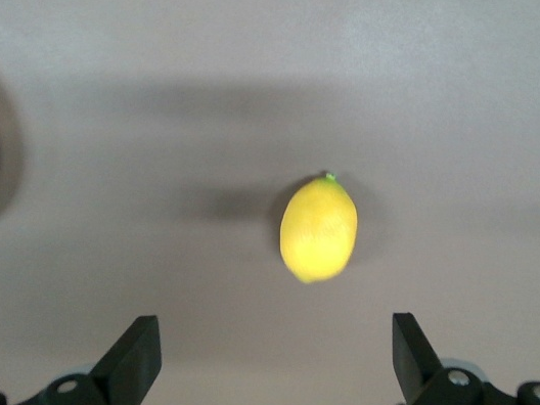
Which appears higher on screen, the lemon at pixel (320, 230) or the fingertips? the lemon at pixel (320, 230)
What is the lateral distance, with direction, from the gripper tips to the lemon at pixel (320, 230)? 0.9 inches right
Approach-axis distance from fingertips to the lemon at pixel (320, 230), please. 4.6 inches
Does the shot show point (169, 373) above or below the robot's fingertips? below
